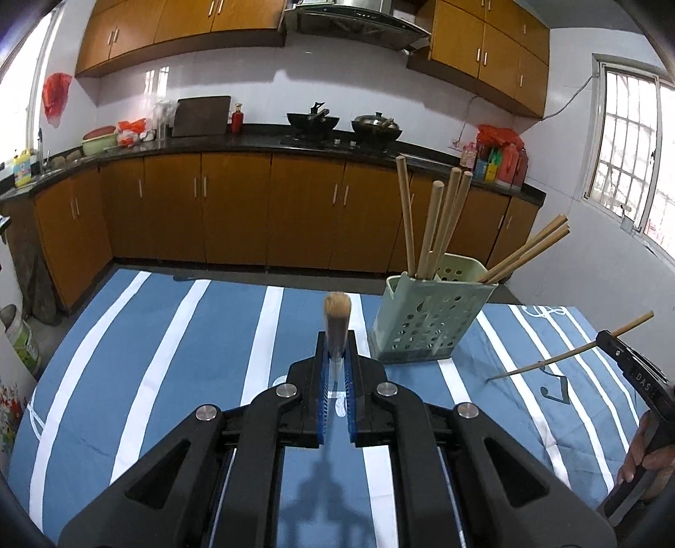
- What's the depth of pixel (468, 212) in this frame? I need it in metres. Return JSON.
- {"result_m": 1.48}
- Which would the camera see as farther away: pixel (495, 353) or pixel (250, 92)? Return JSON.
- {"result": "pixel (250, 92)"}
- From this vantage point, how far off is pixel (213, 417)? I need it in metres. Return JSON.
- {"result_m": 0.06}
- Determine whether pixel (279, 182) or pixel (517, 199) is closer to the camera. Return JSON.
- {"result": "pixel (279, 182)"}
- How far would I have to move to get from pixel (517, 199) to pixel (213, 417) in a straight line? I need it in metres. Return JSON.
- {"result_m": 1.99}
